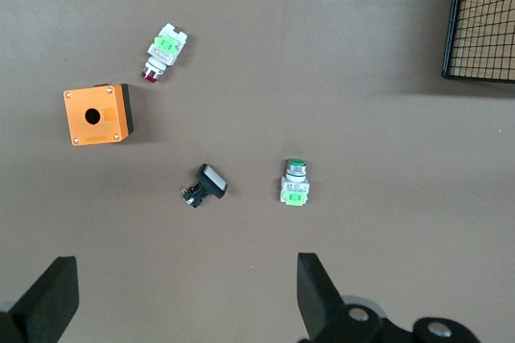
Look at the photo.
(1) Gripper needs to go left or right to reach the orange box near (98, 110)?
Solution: Left.
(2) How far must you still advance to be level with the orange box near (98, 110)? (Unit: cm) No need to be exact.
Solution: 35 centimeters.
